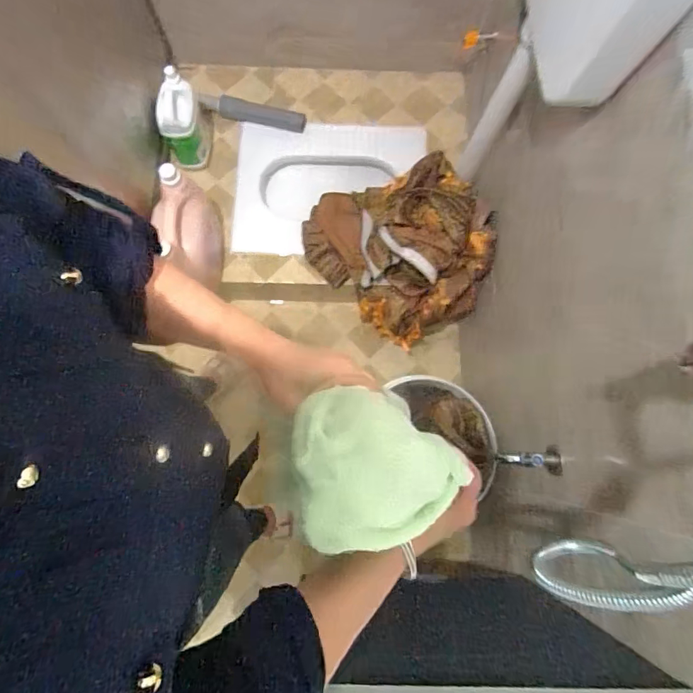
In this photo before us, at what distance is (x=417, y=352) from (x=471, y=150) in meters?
0.581

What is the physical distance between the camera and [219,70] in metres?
1.259

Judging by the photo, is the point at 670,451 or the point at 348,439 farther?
the point at 670,451

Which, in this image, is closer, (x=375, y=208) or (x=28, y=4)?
(x=28, y=4)

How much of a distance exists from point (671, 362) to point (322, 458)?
1.600 feet

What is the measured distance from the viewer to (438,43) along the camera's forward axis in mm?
1229

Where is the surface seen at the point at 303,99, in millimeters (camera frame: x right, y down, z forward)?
(-132, -758, 1312)

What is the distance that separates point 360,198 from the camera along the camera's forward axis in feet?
3.736

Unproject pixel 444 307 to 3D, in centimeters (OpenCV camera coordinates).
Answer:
(24.8, -10.3, 113.4)

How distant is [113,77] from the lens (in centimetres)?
92.5

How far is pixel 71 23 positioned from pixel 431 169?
83.2cm

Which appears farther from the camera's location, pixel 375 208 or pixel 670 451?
pixel 375 208

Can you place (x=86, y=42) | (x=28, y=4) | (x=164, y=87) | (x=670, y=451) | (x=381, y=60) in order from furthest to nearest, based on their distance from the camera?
1. (x=381, y=60)
2. (x=164, y=87)
3. (x=86, y=42)
4. (x=28, y=4)
5. (x=670, y=451)

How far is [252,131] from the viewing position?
4.128 feet

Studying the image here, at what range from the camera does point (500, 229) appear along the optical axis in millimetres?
1069

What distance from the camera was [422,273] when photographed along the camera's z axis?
1.039 m

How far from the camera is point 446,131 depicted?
1.291m

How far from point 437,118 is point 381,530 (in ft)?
4.178

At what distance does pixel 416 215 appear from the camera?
3.339ft

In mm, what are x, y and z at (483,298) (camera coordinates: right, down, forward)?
(349, -126, 1143)

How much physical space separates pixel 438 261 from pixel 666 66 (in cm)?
53.6

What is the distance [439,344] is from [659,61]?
0.886 meters

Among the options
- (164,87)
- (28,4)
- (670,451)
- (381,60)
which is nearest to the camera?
(670,451)
